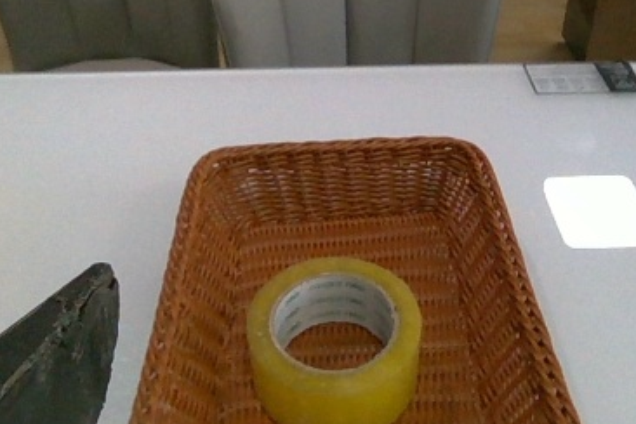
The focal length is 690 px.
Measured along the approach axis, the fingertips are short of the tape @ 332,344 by 26.6 cm.
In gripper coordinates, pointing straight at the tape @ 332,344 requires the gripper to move down.
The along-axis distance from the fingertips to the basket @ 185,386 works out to 20.7 cm.
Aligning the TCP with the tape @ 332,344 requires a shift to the left.
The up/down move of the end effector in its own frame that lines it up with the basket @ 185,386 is 27.3 cm down.
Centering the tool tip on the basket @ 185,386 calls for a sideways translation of 10.7 cm left.
